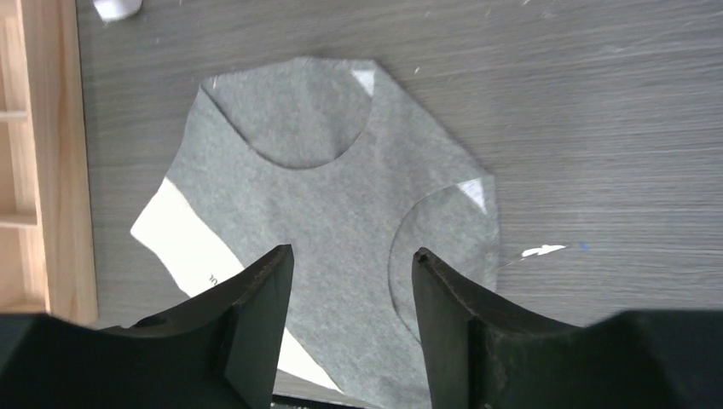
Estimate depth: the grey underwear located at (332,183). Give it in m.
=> ~0.31 m
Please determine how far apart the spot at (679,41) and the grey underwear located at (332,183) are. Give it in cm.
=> ~26 cm
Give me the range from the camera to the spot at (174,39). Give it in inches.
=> ~13 in
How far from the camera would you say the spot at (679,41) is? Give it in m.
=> ~0.24 m
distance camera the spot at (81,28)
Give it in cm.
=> ~37 cm
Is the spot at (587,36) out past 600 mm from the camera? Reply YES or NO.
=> NO
